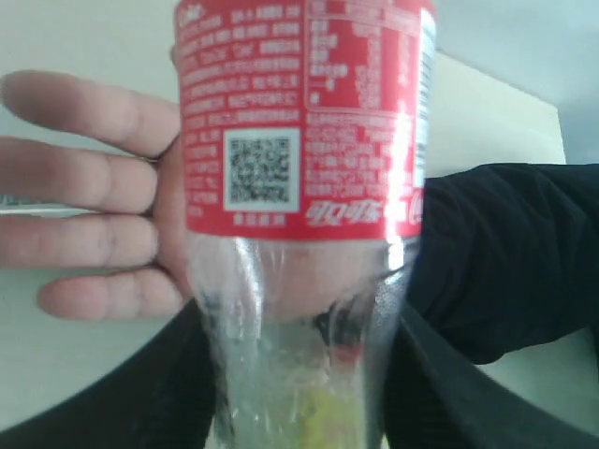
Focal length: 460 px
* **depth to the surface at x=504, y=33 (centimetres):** 47.9
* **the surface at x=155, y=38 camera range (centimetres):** 30.1
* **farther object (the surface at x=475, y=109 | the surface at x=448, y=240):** surface at x=475, y=109
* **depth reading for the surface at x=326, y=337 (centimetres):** 7.8
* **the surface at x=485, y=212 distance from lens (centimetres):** 33.0
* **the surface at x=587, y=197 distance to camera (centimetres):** 37.8
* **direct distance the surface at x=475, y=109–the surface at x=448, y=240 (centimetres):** 27.9
